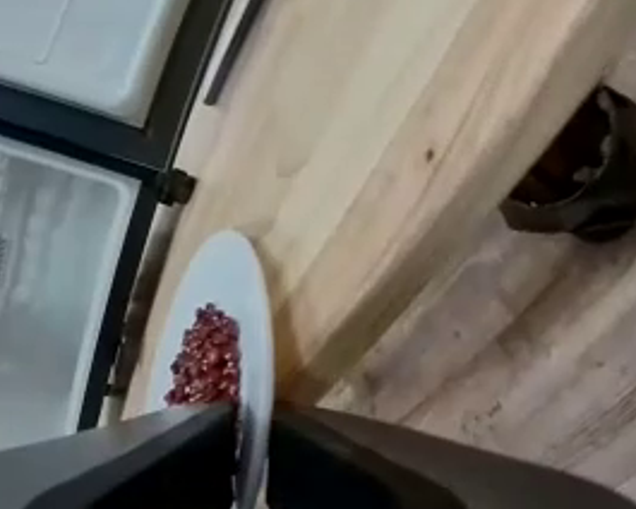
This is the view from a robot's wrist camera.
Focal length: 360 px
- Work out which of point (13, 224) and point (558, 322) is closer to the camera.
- point (13, 224)
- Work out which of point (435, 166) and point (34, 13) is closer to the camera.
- point (435, 166)
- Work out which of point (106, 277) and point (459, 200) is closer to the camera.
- point (459, 200)
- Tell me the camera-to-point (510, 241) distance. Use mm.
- 792 mm
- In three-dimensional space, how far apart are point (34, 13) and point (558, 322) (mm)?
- 897 mm
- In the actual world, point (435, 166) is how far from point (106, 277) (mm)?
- 336 mm
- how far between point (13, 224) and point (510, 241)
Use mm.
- 951 mm
